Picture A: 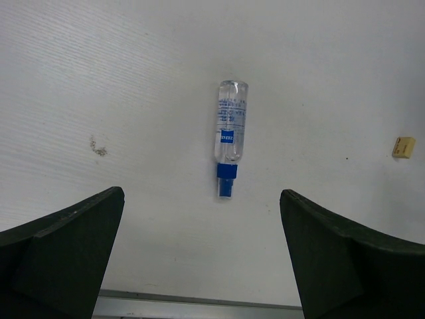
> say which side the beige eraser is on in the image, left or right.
right
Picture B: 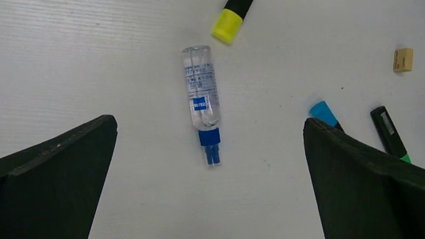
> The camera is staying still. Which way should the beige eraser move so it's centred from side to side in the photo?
left
